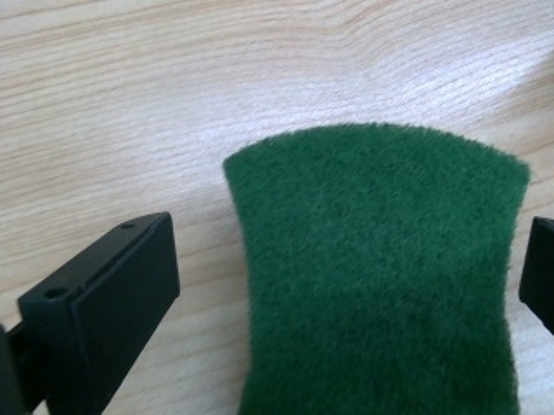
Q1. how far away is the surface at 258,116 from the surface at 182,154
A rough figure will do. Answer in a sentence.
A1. Taking depth into account, the surface at 182,154 and the surface at 258,116 are 3 cm apart.

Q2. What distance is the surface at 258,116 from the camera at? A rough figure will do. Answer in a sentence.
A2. Measured from the camera, the surface at 258,116 is 12 cm away.

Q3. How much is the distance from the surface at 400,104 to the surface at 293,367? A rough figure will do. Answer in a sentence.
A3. The actual distance between the surface at 400,104 and the surface at 293,367 is close to 9 cm.

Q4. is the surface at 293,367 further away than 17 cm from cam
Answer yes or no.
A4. no

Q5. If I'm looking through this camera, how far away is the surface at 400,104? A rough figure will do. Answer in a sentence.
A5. From where the picture was taken, the surface at 400,104 is about 12 cm away.

